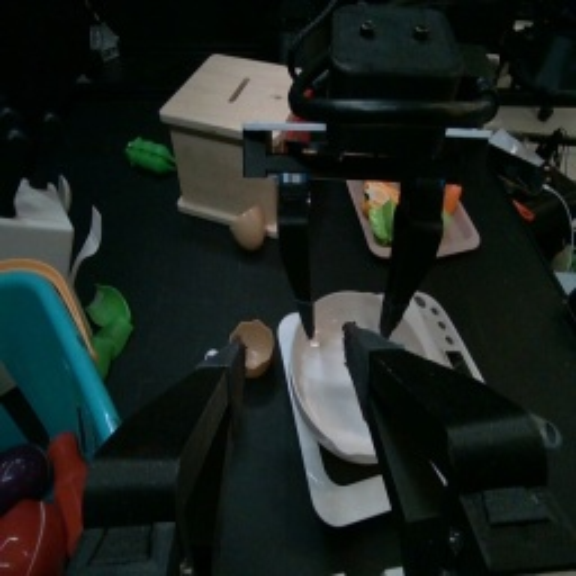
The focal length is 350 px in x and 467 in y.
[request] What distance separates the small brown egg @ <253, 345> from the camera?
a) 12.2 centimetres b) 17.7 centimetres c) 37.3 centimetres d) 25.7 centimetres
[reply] c
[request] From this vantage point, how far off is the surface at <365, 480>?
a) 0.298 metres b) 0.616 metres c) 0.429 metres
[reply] a
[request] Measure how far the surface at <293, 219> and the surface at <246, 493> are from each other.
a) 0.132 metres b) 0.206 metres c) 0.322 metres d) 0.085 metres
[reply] b
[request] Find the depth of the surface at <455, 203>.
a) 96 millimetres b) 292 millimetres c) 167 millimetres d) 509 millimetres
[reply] d
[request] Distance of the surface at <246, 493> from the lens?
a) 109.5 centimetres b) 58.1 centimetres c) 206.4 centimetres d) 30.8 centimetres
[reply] d
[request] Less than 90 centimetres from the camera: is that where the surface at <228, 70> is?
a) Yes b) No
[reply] a
